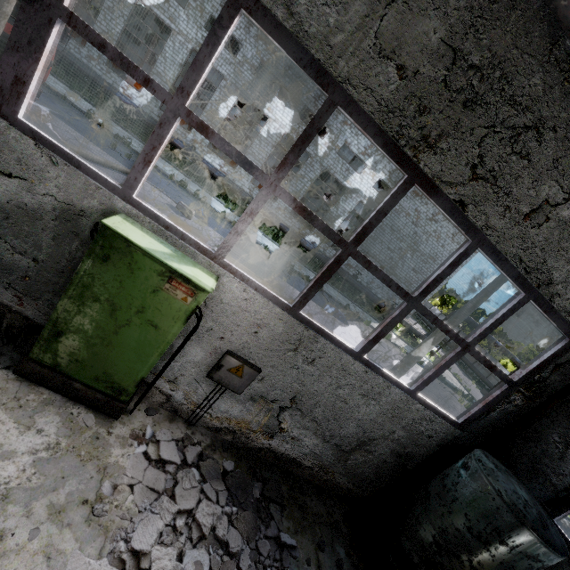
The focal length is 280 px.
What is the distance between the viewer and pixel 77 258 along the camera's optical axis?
361 centimetres

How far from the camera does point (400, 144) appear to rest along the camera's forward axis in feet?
10.8

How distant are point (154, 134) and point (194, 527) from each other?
4.75 metres

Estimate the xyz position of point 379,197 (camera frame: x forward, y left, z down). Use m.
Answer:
(26.59, -8.85, -8.19)

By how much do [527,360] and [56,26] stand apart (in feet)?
168

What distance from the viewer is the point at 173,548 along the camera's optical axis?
3.33m

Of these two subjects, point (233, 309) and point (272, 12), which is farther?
point (233, 309)

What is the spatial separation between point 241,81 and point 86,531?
2706 cm

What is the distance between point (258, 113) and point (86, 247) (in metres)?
42.6

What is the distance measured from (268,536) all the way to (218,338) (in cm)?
299

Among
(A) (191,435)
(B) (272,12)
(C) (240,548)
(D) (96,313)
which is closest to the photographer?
(B) (272,12)

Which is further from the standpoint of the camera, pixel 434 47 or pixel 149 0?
pixel 149 0

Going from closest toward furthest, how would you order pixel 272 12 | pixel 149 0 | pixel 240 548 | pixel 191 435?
pixel 272 12 → pixel 240 548 → pixel 191 435 → pixel 149 0

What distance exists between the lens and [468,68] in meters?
3.03

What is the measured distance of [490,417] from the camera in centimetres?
512

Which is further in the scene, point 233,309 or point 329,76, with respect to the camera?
point 233,309

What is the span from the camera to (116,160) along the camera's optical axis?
1255 cm

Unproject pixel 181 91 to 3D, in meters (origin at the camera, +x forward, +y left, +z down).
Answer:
(3.01, 1.10, -2.05)

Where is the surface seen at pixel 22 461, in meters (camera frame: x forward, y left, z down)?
(3.08, 2.83, 1.91)

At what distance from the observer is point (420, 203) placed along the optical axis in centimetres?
2702

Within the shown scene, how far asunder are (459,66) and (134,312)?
14.9 ft

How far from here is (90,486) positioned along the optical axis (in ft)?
10.8

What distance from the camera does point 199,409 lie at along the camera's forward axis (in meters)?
4.69
